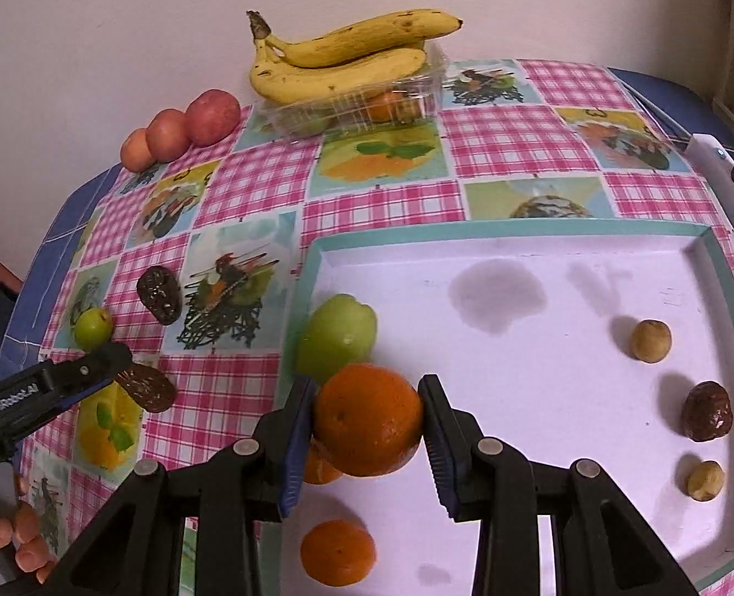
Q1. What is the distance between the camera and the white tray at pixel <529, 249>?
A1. 19.2 centimetres

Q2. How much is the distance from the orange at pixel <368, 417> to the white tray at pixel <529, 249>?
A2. 15.5 centimetres

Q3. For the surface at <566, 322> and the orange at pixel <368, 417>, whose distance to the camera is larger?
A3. the surface at <566, 322>

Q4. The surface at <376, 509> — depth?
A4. 14.8 centimetres

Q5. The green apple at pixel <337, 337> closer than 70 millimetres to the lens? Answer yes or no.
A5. no

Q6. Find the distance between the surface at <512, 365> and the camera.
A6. 16.7 centimetres

